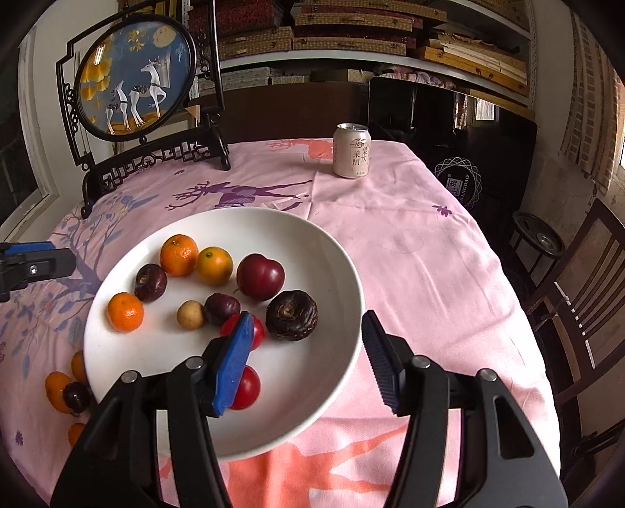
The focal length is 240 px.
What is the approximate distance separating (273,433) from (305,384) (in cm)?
4.4

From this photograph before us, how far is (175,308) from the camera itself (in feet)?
0.652

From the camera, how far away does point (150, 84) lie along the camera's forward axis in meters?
0.330

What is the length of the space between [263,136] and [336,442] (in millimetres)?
1201

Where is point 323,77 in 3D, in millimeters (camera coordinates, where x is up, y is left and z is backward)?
(892, -74, -971)

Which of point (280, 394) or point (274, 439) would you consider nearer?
point (274, 439)

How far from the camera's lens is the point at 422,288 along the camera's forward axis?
21.1 centimetres

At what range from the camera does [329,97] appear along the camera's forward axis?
3.024 feet

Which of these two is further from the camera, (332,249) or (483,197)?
(483,197)

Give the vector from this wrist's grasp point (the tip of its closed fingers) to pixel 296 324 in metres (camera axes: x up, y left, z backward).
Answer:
(-0.013, 0.010, -0.037)

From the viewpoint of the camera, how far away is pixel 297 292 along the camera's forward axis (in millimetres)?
184

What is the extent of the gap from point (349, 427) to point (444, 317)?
124mm

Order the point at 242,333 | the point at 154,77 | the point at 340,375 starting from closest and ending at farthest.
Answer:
the point at 242,333 → the point at 340,375 → the point at 154,77

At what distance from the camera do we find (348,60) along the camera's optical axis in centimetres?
89.2

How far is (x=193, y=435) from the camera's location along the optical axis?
0.142 feet

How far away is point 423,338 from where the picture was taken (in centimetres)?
17.2

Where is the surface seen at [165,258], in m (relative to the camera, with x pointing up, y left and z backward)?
(-0.003, 0.144, -0.210)

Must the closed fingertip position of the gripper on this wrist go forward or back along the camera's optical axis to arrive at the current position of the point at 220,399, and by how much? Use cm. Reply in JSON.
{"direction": "back", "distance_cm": 6.5}

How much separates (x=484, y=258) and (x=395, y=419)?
0.211 meters

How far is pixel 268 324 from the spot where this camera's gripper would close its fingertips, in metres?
0.055

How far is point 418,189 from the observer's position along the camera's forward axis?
0.351 m

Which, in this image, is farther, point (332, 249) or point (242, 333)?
point (332, 249)

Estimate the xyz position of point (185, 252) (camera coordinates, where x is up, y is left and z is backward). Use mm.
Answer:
(3, 122, -216)

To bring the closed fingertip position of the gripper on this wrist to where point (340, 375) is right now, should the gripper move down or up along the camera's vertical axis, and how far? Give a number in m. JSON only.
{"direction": "down", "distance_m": 0.035}

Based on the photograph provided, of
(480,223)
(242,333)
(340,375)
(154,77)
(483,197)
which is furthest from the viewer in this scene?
(480,223)

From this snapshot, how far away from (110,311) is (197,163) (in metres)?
0.441

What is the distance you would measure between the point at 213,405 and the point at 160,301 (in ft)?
0.613
